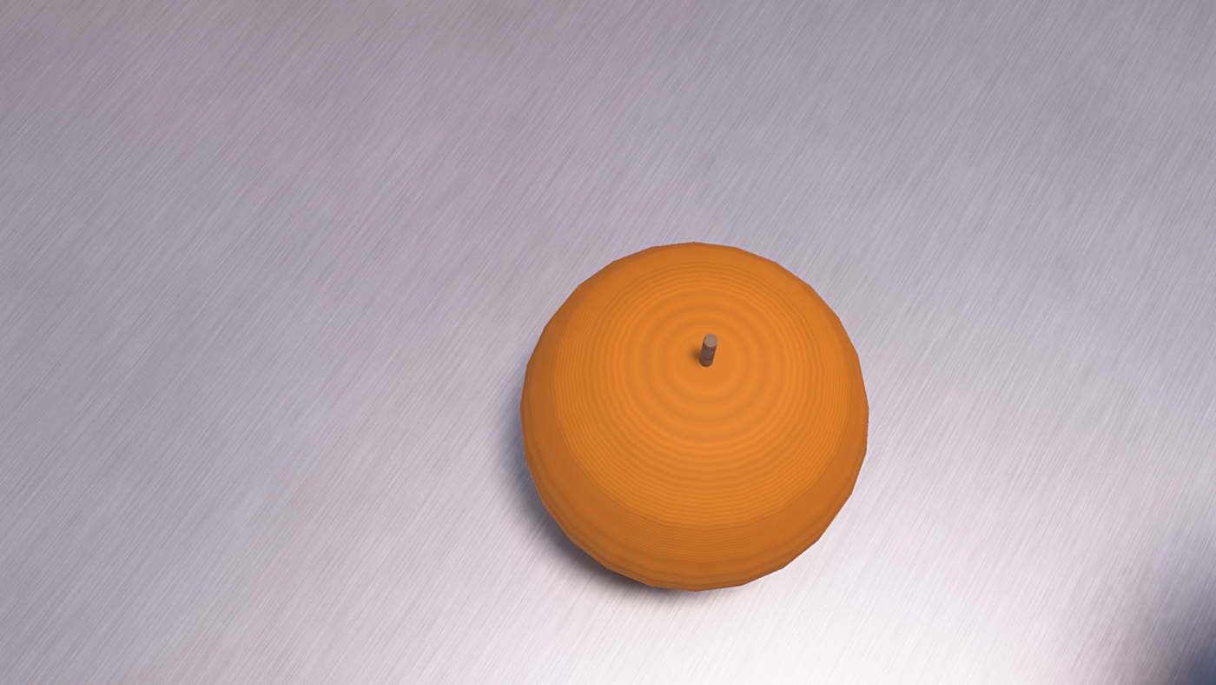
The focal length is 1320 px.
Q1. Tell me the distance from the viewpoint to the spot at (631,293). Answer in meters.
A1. I'd estimate 0.246 metres.

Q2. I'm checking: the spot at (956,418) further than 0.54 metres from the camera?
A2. Nope

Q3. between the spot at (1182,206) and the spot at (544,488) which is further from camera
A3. That would be the spot at (1182,206).

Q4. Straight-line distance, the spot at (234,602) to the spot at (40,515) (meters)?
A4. 0.048 metres

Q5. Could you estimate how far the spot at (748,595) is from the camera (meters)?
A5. Somewhere near 0.286 metres.

